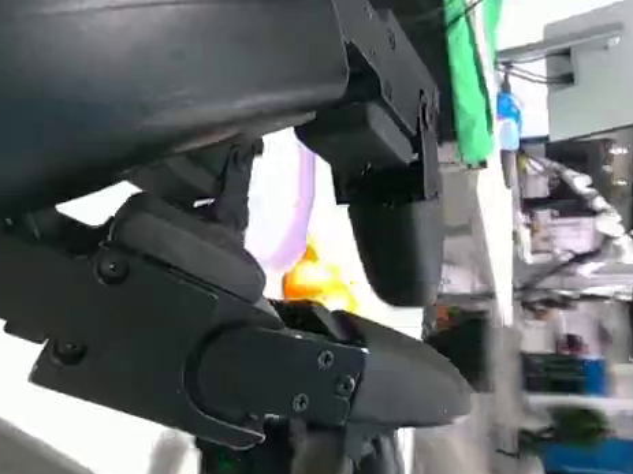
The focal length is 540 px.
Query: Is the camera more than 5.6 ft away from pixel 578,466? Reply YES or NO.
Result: YES.
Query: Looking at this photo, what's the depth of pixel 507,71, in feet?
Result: 5.0 ft.
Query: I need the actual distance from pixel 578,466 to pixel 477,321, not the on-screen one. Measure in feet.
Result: 9.3 ft.
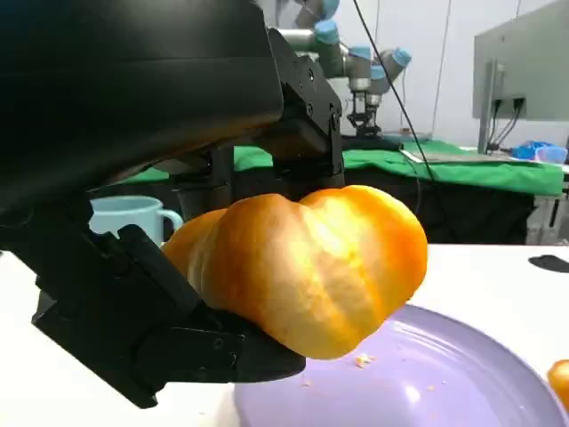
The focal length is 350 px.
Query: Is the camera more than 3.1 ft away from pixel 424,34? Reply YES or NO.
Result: YES.
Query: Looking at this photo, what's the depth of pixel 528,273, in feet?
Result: 1.5 ft.
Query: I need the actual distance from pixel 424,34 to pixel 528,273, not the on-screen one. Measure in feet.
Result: 6.0 ft.
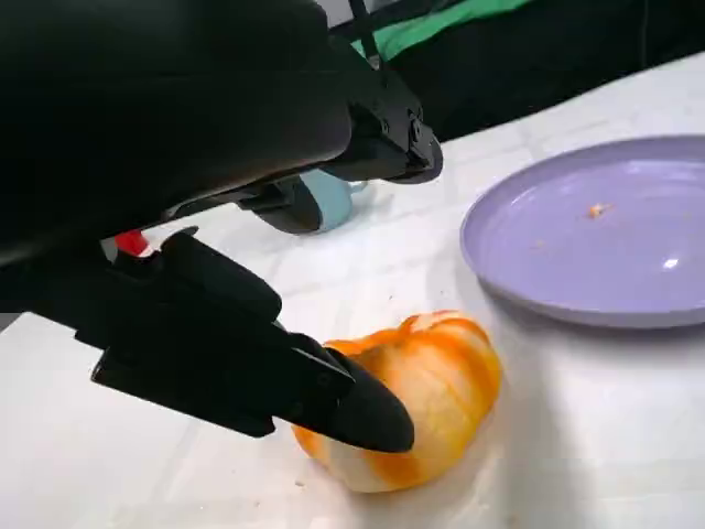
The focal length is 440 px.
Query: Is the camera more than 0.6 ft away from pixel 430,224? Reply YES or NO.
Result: YES.
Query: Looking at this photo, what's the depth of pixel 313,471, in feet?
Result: 0.7 ft.
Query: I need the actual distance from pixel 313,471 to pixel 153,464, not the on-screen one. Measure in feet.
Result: 0.4 ft.
